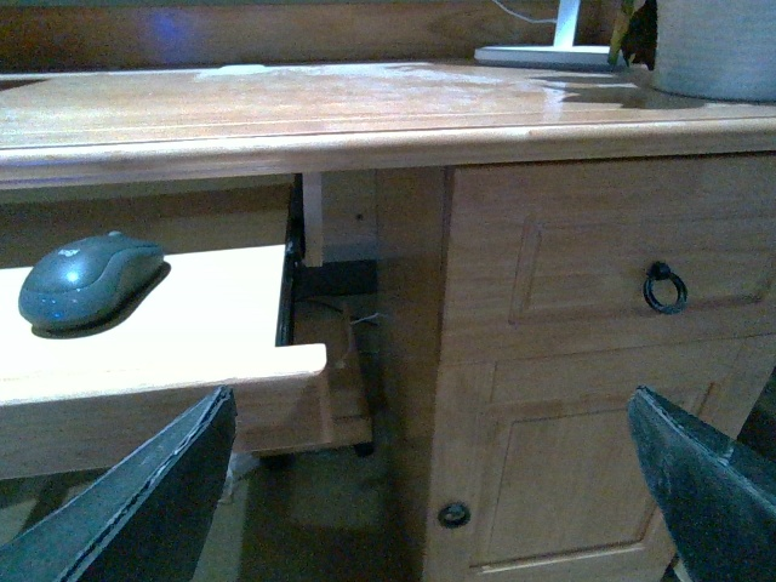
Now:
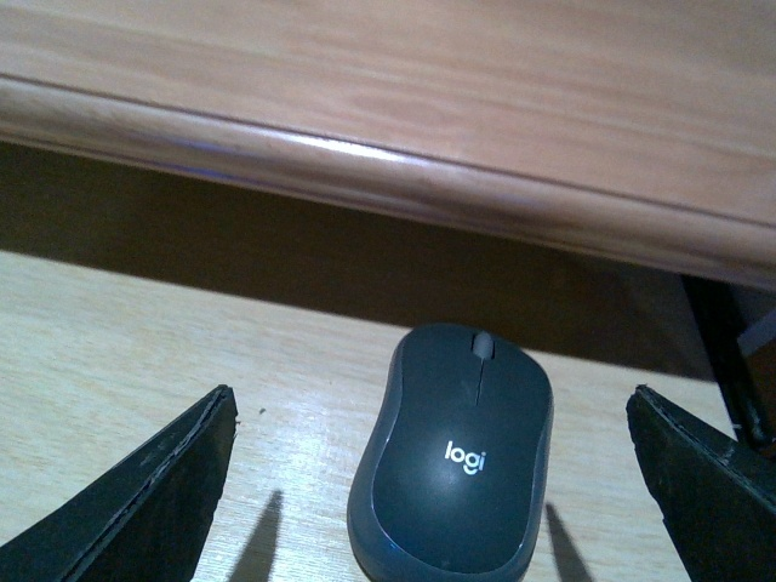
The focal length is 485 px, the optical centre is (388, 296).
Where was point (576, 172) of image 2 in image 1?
[118, 141]
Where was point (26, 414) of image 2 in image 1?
out of view
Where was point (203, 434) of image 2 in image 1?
on the gripper
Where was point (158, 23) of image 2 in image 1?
out of view
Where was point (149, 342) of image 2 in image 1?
out of view
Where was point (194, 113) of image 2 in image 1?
out of view
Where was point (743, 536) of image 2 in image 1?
on the gripper
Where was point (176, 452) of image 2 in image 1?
on the gripper
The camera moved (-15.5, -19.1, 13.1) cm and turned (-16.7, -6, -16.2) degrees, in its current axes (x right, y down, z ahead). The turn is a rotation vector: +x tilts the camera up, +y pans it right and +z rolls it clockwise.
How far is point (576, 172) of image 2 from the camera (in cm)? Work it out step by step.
In image 1: (118, 141)
Lens distortion: small
Without the rotation = (118, 141) rotated by (16.7, 6, 16.2) degrees = (221, -97)
Disparity in x = 221 - 576 = -355 px
Pixels from centre = 221 - 388 = -167 px
Depth = (focal length × move right - pixels from centre × move ahead) / disparity = (485 × (-15.5) - (-167) × 13.1) / (-355) = (-7517.5 - (-2187.7)) / (-355) = -5329.8 / (-355) = 15.0 cm
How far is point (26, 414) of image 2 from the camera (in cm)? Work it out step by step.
In image 1: out of view, so can't triangulate
Estimated depth ≈ 15.2 cm
